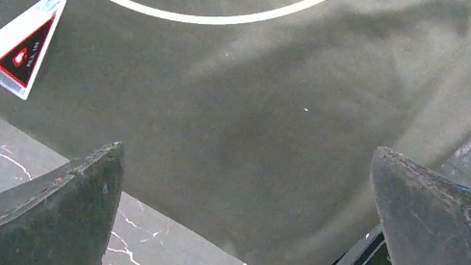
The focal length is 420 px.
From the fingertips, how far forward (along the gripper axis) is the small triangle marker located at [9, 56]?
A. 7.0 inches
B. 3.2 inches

B

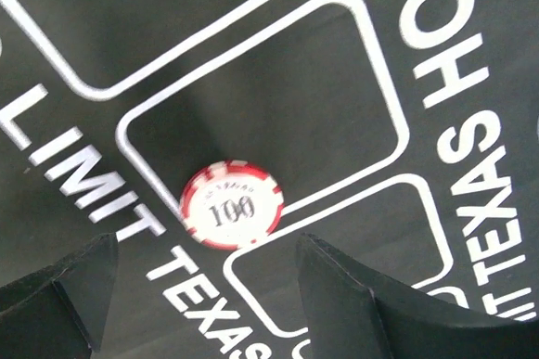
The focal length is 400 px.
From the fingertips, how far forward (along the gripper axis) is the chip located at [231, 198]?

0.7 inches

